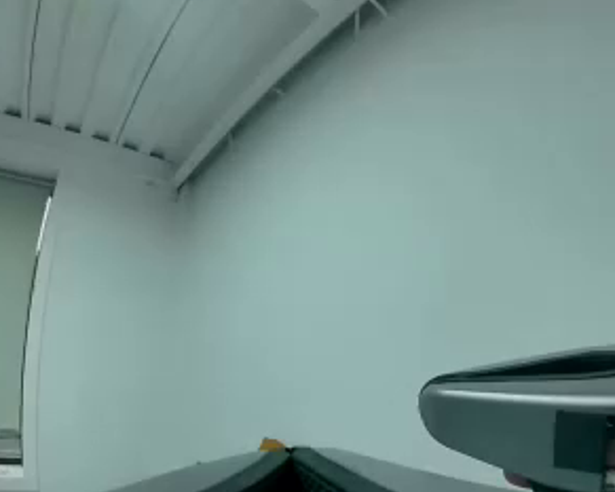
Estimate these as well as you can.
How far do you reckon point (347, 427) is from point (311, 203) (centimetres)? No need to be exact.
approximately 94 centimetres

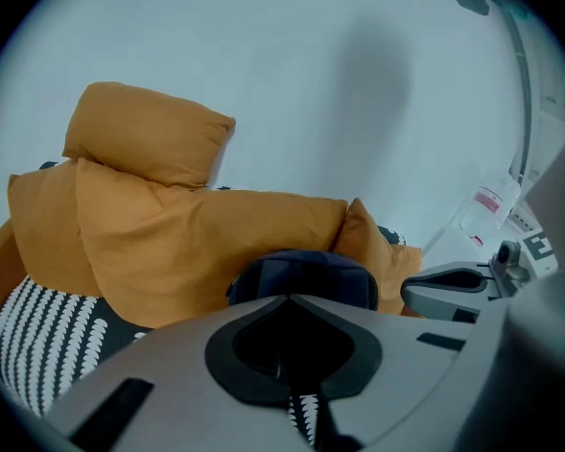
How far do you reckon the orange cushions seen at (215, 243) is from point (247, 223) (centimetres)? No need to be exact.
approximately 5 centimetres

